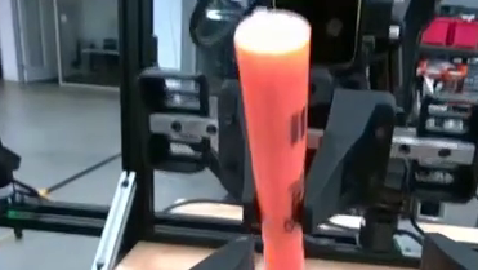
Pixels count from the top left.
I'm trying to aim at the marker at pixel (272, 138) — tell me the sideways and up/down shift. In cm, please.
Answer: Left 1.7 cm, up 2.5 cm.
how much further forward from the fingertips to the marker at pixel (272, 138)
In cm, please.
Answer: Approximately 2.0 cm.
